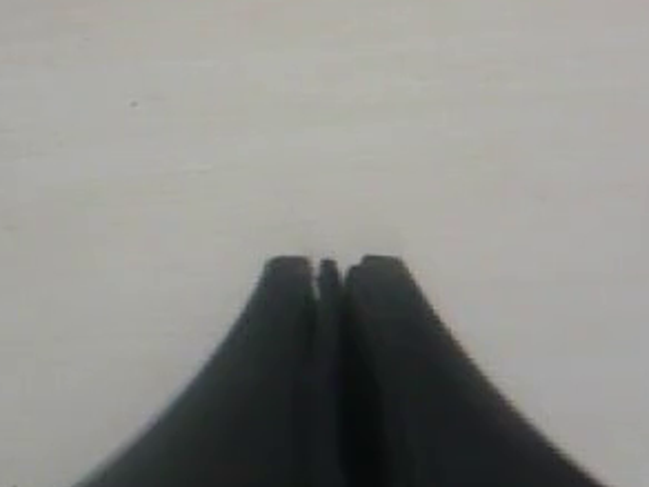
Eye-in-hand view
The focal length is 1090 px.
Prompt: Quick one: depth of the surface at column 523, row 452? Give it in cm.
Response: About 8.2 cm.

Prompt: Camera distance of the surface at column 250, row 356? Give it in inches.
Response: The depth is 3.7 in.

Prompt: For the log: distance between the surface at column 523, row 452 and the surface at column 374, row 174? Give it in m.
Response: 0.342 m

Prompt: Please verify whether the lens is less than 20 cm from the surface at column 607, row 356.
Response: nope

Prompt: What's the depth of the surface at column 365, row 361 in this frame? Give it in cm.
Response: Roughly 9.7 cm.

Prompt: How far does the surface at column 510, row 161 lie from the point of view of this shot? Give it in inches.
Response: 16.5 in or so.

